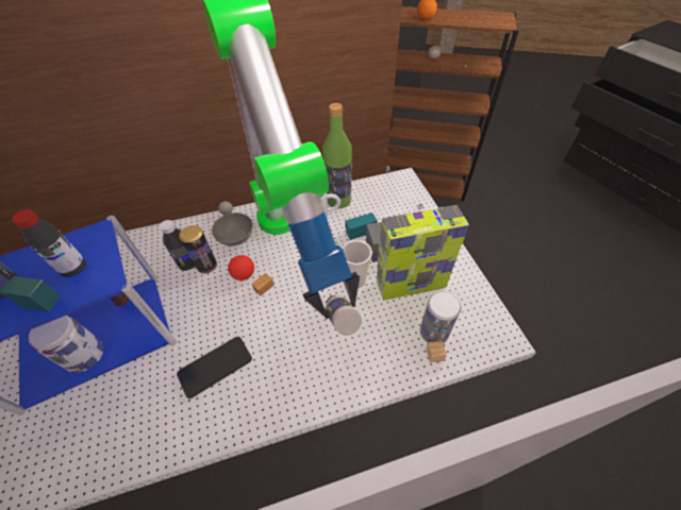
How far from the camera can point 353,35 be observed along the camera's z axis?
3.420ft

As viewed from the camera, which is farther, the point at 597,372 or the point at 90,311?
the point at 597,372

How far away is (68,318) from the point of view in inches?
28.81

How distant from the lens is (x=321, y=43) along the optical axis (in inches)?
40.64

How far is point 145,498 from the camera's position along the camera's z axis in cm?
130.0

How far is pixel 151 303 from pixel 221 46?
0.60 meters

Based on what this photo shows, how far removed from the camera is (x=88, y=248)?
724 mm

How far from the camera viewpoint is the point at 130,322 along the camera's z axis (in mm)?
863

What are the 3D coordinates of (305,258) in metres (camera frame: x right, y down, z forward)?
(-0.059, 0.006, 0.630)

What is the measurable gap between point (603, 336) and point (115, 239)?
1885 mm

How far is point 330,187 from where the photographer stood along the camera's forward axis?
1.04m

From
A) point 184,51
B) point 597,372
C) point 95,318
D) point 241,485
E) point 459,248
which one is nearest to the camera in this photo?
point 459,248

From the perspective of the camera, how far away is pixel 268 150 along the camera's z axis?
1.931 feet

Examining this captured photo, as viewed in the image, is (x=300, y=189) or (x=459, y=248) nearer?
(x=300, y=189)

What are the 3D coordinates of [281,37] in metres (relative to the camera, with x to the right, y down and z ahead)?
(-0.158, -0.581, 0.992)

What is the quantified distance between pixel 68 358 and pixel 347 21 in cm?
104.6

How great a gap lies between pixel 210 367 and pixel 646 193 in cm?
240.6
